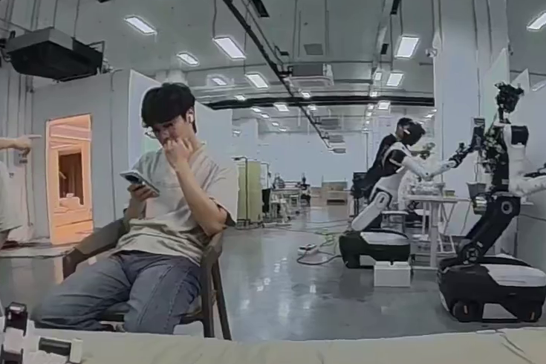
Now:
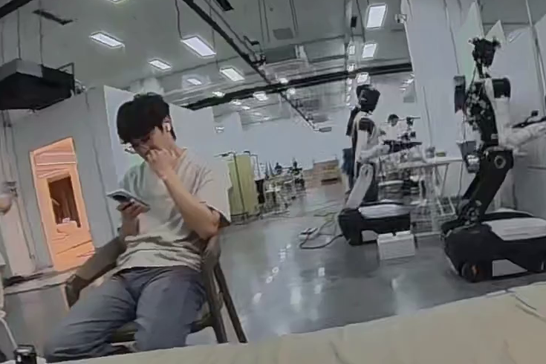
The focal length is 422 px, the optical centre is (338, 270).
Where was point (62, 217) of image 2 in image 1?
[66, 191]
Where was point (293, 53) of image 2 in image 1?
[320, 69]
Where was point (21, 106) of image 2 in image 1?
[47, 75]
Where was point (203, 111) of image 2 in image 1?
[224, 111]
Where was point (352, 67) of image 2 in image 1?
[375, 94]
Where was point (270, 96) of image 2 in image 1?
[291, 108]
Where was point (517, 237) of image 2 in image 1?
[512, 283]
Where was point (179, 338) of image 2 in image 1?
[168, 326]
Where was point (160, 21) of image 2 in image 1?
[196, 16]
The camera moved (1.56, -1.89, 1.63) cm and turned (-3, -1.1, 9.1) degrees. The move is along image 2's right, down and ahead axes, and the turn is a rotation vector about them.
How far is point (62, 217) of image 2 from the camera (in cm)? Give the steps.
Match in image 1: (66, 191)
Lens distortion: too large to triangulate
Depth by eye ≈ 646.6 cm
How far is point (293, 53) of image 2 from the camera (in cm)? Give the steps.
Match in image 1: (320, 69)
Lens distortion: too large to triangulate
Depth by eye ≈ 729.0 cm
